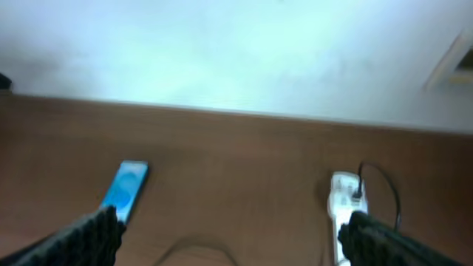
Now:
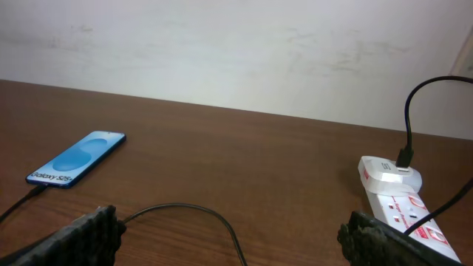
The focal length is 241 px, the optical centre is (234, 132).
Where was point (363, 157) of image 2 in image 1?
[334, 175]
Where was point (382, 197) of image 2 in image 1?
[339, 220]
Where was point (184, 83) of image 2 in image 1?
[184, 94]
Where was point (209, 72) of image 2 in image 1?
[206, 86]
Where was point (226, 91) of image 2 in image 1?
[223, 100]
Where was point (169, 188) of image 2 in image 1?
[192, 218]
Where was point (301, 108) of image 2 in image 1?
[291, 110]
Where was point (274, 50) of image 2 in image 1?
[263, 70]
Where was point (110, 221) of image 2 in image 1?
on the gripper
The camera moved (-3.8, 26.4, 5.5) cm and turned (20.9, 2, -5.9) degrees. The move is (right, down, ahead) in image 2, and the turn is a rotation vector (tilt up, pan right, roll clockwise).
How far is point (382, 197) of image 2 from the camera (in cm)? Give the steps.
In image 1: (339, 220)
Lens distortion: small
Without the rotation = (339, 220) rotated by (-20.9, -2, 5.9) degrees = (337, 352)
Shift in y = 352 − 197 = 155 px
Pixels from centre = 352 − 132 = 220 px
Depth = (focal length × move down − pixels from centre × move ahead) / shift = (241 × 26.4 − 220 × 5.5) / 155 = (6362.4 − 1210) / 155 = 5152.4 / 155 = 33.2 cm
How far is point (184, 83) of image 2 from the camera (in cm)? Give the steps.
In image 1: (184, 94)
Lens distortion: small
Without the rotation = (184, 94) rotated by (-20.9, -2, 5.9) degrees = (174, 177)
Shift in y = 177 − 83 = 94 px
Pixels from centre = 177 − 132 = 45 px
Depth = (focal length × move down − pixels from centre × move ahead) / shift = (241 × 26.4 − 45 × 5.5) / 94 = (6362.4 − 247.5) / 94 = 6114.9 / 94 = 65.1 cm
